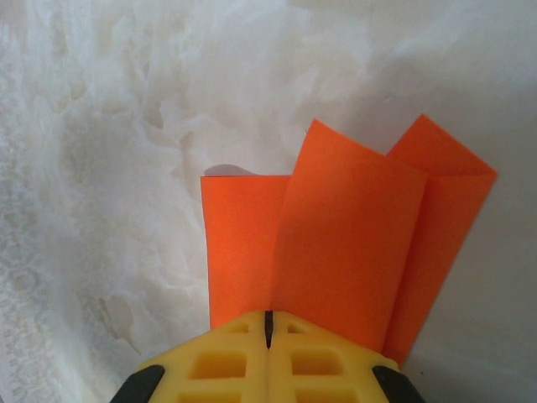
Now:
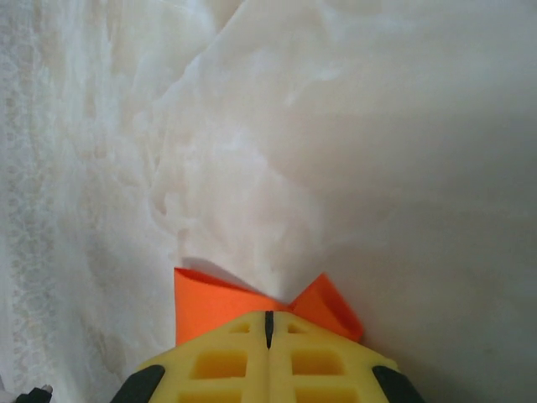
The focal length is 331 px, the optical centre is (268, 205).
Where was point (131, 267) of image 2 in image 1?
[130, 206]
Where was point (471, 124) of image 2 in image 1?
out of view
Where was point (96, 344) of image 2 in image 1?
[97, 310]
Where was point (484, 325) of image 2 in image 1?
out of view
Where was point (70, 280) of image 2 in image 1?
[59, 248]
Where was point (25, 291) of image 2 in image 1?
[11, 279]
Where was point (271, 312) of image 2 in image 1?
on the gripper
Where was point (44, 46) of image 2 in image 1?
out of view
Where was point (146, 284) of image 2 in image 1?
[150, 219]
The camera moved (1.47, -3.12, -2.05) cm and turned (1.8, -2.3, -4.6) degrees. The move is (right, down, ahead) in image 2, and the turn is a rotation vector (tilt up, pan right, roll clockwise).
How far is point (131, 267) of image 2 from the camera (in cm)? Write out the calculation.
Match in image 1: (130, 206)
Lens distortion: small
Corrected for the turn = (130, 206) rotated by (-1.8, 2.3, 4.6) degrees = (145, 206)
Disparity in y = 206 - 267 = -61 px
Pixels from centre = 206 - 205 = 1 px
Depth = (focal length × move down - pixels from centre × move ahead) / disparity = (331 × (-3.12) - 1 × (-2.05)) / (-61) = (-1032.72 - (-2.05)) / (-61) = -1030.67 / (-61) = 16.9 cm
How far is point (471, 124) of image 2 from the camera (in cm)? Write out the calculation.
Match in image 1: out of view, so can't triangulate
Estimated depth ≈ 6.0 cm
